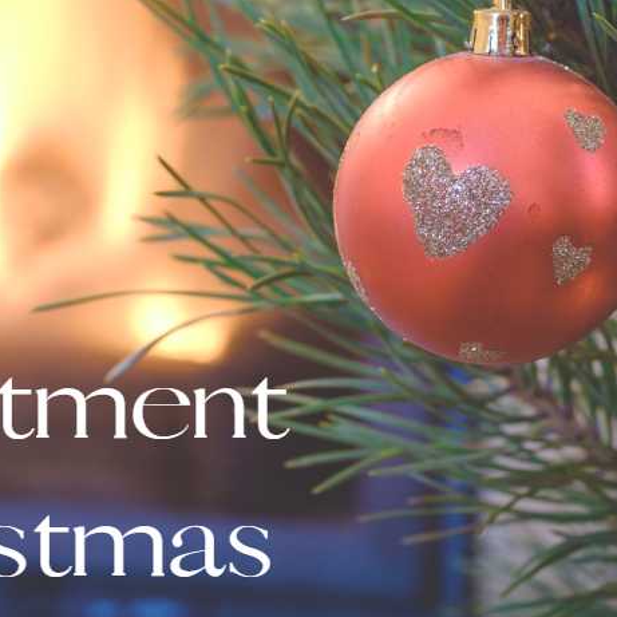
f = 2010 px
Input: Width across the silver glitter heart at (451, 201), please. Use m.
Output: 0.020m
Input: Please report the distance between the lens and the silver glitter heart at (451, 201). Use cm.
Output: 37.5cm
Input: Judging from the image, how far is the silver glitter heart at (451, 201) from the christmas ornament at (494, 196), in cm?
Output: 0.8cm
